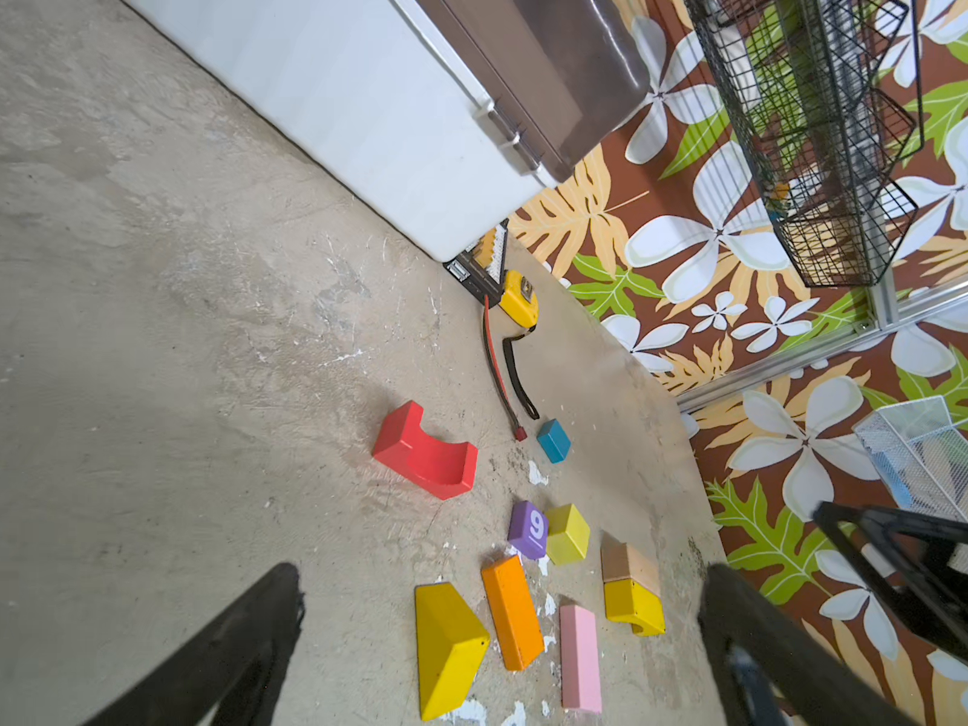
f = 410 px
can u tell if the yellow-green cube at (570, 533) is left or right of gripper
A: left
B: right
B
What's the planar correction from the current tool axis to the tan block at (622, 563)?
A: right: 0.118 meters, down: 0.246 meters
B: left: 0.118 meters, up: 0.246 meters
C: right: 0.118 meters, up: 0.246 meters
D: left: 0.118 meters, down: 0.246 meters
A
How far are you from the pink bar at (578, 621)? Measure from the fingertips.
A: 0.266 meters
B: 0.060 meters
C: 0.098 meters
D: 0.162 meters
A
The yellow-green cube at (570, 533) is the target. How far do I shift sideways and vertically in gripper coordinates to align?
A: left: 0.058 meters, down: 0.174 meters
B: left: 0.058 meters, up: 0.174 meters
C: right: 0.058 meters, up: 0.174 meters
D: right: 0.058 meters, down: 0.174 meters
D
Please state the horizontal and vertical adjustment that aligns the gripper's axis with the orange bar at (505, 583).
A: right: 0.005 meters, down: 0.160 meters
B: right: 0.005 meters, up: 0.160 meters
A
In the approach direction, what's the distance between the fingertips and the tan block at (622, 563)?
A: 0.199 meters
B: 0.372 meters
A
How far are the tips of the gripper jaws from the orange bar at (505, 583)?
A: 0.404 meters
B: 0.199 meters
B
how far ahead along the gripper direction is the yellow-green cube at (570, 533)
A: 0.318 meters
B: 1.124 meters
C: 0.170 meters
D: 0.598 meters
C
